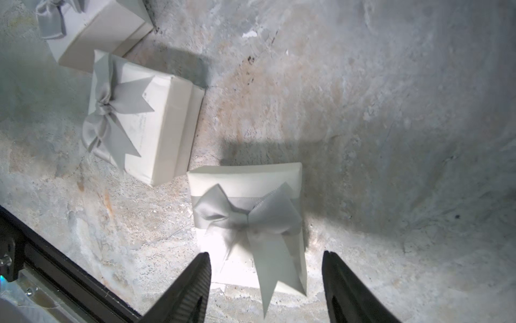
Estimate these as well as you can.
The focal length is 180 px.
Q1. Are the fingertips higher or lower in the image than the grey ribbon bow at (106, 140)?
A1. lower

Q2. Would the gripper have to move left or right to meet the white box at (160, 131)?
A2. left

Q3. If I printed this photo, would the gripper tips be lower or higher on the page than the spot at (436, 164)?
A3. lower

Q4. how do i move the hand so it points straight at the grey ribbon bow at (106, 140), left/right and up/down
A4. left: 11.3 cm; up: 4.1 cm

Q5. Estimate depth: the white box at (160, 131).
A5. about 12.2 cm

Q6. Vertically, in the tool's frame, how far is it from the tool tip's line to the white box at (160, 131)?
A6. up: 4.9 cm

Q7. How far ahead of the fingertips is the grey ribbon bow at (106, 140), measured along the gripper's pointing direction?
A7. about 5.8 cm

